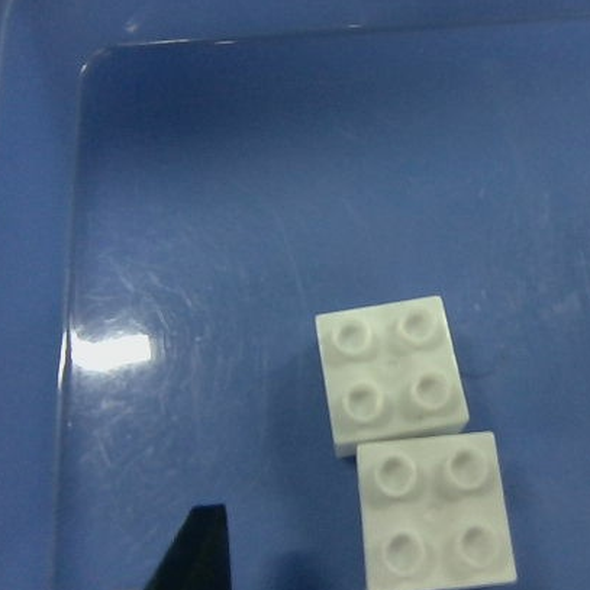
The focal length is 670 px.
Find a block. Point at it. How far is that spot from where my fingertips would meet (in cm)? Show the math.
Where the fingertips would meet: pixel (431, 522), depth ≈ 16.0 cm
Block: pixel (432, 503), depth ≈ 14.4 cm
Forward = object depth - fingertip depth = 14.4 - 16.0 = -1.6 cm
Right of the fingertips ≈ -0.1 cm
Down from the fingertips ≈ -1.0 cm
Distance = √(forward² + right² + down²) = √((-1.6)² + (-0.1)² + (-1.0)²) = 1.9 cm
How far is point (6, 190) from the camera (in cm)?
17.1
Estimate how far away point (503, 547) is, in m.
0.141
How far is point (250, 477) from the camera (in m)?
0.166
